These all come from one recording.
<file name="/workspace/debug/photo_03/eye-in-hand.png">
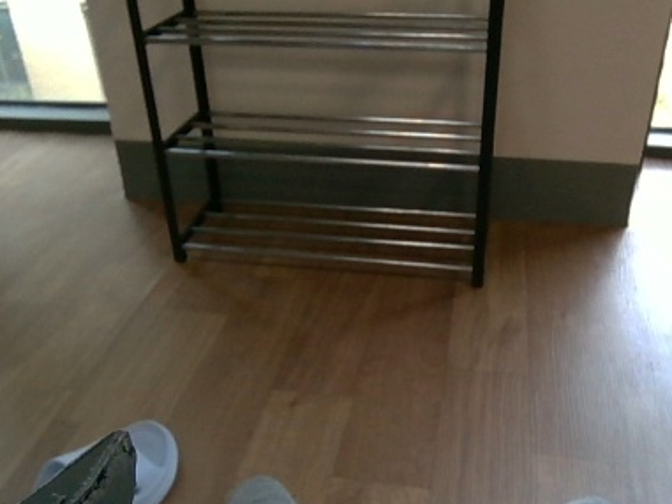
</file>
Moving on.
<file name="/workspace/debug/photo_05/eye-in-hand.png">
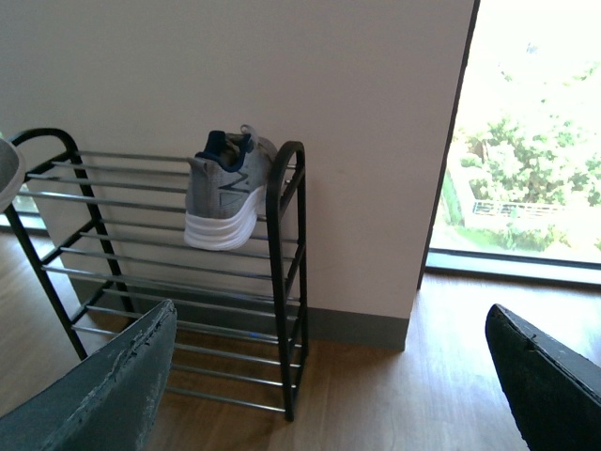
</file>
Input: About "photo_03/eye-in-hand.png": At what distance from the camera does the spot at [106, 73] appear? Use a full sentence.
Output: Seen from the camera, the spot at [106, 73] lies at a depth of 130.2 cm.
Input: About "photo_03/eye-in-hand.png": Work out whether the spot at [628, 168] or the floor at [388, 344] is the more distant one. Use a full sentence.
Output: Between the spot at [628, 168] and the floor at [388, 344], the more distant from the lens is the spot at [628, 168].
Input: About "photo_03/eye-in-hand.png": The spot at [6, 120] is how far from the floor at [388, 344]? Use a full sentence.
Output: Going straight from the floor at [388, 344] to the spot at [6, 120] covers 125.7 cm.
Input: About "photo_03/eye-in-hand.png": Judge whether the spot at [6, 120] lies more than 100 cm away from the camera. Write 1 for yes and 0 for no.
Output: 1
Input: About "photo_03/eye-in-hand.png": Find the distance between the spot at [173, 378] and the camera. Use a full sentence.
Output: The estimated depth of the spot at [173, 378] from the camera is 90.6 cm.
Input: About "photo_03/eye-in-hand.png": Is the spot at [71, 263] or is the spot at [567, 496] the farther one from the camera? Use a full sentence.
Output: Of the spot at [71, 263] and the spot at [567, 496], the camera is farther from the spot at [71, 263].
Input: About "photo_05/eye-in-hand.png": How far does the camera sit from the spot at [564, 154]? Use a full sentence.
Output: The spot at [564, 154] lies at roughly 103.6 cm from the camera.
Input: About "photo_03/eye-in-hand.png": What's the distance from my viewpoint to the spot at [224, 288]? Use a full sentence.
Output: From the lens, the spot at [224, 288] is about 109.1 cm away.
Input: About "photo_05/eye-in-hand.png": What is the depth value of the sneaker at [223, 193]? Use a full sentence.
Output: The camera depth at the sneaker at [223, 193] is 47.8 cm.
